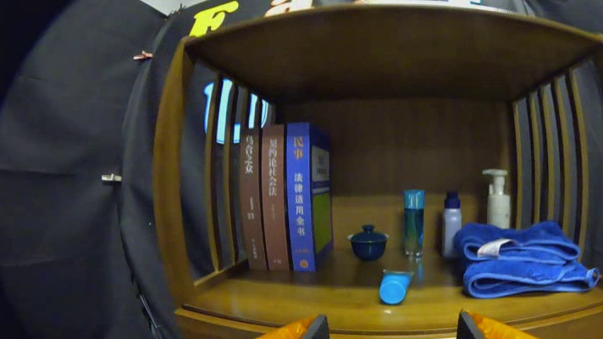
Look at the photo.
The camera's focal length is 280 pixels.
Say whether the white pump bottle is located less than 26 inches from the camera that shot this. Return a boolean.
true
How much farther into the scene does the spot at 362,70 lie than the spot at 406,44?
around 4.4 inches
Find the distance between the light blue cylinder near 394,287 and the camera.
around 11.2 inches
